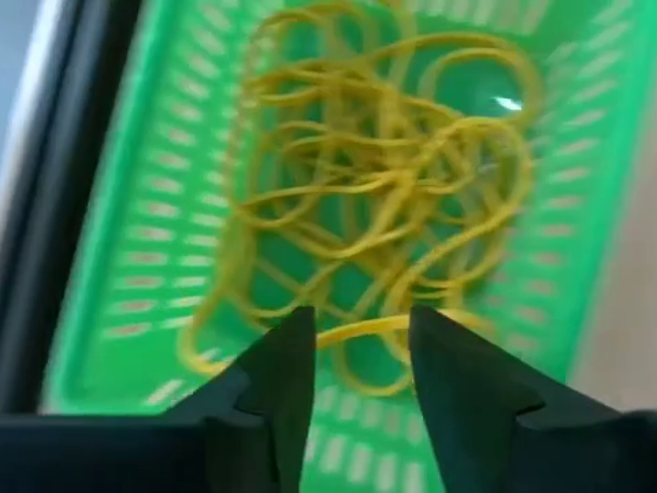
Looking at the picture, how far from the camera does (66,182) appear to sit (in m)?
0.158

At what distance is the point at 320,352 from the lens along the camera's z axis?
15.0 cm

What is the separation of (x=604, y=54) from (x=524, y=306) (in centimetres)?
6.4

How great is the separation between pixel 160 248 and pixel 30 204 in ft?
0.222

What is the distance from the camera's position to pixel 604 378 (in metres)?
0.141

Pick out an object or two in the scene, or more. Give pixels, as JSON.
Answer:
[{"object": "yellow rubber band", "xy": [364, 326]}]

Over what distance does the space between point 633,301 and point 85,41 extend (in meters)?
0.204

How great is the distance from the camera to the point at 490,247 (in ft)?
0.466

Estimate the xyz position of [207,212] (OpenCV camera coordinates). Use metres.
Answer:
(-0.039, -0.011, 0.144)

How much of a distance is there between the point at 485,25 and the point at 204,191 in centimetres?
10.3

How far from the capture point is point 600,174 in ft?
0.307

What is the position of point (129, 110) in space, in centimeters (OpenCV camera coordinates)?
(-4.8, -3.3, 10.7)

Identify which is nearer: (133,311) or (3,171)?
(133,311)

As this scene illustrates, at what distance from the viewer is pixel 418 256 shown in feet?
0.475

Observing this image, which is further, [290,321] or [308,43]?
[308,43]

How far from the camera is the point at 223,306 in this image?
154 mm

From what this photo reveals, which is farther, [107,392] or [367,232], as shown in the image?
[367,232]

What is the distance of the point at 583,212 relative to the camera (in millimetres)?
95
